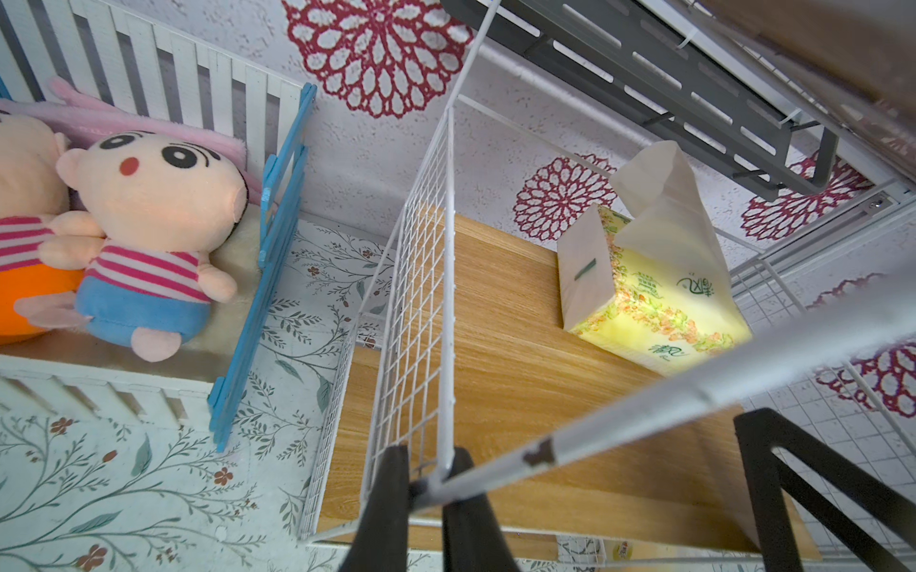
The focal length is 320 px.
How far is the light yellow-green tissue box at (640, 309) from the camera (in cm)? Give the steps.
Actual size ≈ 6.5 cm
Edge pixels: (613, 352), (668, 266)
Apparent size = √((668 − 613)² + (352 − 266)²) = 102 px
Depth = focal length × actual size ÷ apparent size = 320 × 6.5 ÷ 102 = 20.4 cm
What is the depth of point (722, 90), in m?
0.343
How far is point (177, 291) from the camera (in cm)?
25.9
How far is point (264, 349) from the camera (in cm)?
37.5
